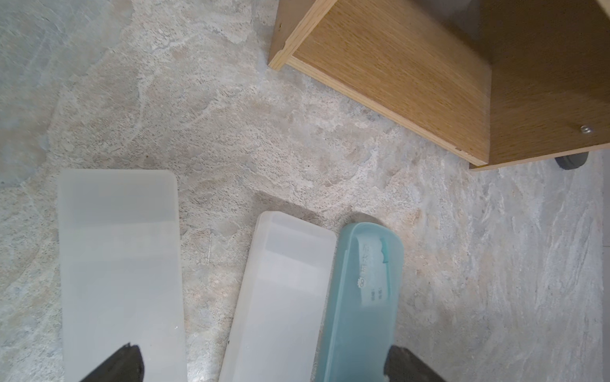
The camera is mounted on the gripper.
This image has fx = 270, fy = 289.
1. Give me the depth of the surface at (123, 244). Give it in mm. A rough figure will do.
Approximately 147 millimetres
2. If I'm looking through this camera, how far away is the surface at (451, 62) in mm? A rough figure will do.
Approximately 351 millimetres
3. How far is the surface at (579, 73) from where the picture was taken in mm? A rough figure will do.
Approximately 321 millimetres
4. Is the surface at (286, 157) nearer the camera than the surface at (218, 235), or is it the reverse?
The surface at (218, 235)
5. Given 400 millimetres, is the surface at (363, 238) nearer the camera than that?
Yes
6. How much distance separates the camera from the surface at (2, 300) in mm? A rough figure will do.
Approximately 126 millimetres
